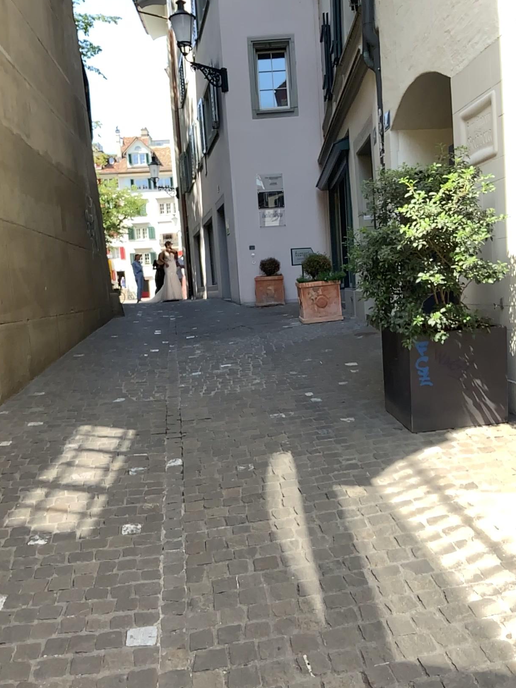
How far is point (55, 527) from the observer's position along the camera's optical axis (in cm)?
317

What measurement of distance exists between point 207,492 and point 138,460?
702 mm

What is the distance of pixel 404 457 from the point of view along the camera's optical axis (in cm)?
371

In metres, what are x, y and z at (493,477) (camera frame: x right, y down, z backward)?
(1.15, 0.65, -3.29)

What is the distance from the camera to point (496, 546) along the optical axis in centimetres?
264

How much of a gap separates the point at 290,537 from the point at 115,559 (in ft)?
2.44

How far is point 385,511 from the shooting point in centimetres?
306

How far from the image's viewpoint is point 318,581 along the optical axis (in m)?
2.56

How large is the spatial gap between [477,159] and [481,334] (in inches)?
49.8

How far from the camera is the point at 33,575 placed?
9.01ft

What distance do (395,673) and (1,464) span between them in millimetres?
2819

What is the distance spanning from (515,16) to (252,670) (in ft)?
12.4

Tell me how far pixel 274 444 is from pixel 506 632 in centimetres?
216

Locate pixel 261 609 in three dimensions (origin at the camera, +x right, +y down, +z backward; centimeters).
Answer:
(1, 95, -242)

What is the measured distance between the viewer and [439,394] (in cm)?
407

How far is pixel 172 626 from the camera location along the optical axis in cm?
238

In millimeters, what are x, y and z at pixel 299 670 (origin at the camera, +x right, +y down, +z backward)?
(130, 1015, -2095)

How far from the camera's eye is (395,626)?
2.24 meters
